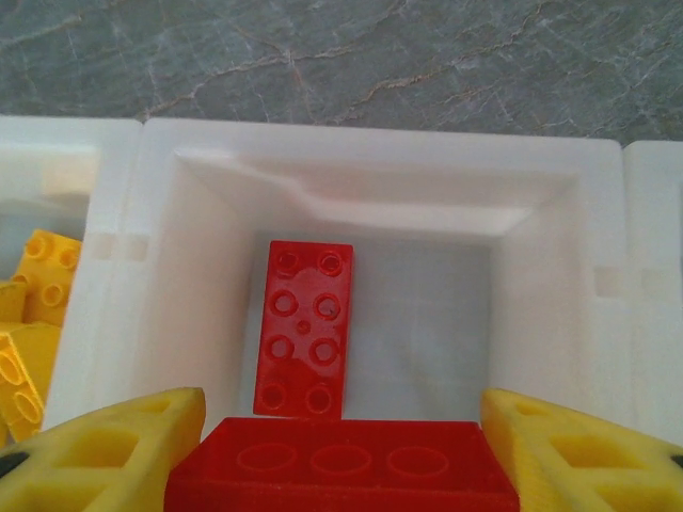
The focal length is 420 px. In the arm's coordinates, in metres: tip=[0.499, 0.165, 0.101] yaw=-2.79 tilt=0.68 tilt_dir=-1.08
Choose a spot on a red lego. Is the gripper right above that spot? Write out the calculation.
Red lego: at (342, 469)
Where the gripper would land: (347, 409)
Offset right in the image: about 0.002 m
Offset up in the image: about -0.007 m
Image right, in the arm's axes = (cos(yaw), sin(yaw)) = (cos(-2.79), sin(-2.79)) = (-0.939, -0.344)
Image up, in the arm's axes = (-sin(yaw), cos(yaw)) = (0.344, -0.939)
Move = offset right * image right + offset up * image up = 0.002 * (-0.939, -0.344) + (-0.007) * (0.344, -0.939) = (-0.004, 0.006) m
Target = tip + move = (0.499, 0.165) + (-0.004, 0.006) = (0.495, 0.171) m
Length of the move = sqrt((-0.004)^2 + 0.006^2) = 0.007 m
Lined up (within 0.02 m)? 0.007 < 0.02, so yes
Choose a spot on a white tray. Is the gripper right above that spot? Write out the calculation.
White tray: at (374, 160)
Where the gripper would land: (347, 409)
Offset right in the image: about 0.007 m
Offset up in the image: about 0.059 m
Image right, in the arm's axes = (cos(yaw), sin(yaw)) = (cos(-2.79), sin(-2.79)) = (-0.939, -0.344)
Image up, in the arm's axes = (-sin(yaw), cos(yaw)) = (0.344, -0.939)
Move = offset right * image right + offset up * image up = 0.007 * (-0.939, -0.344) + 0.059 * (0.344, -0.939) = (0.014, -0.058) m
Target = tip + move = (0.499, 0.165) + (0.014, -0.058) = (0.513, 0.107) m
Length of the move = sqrt(0.014^2 + (-0.058)^2) = 0.060 m
Lined up (within 0.02 m)? 0.060 >= 0.02, so no
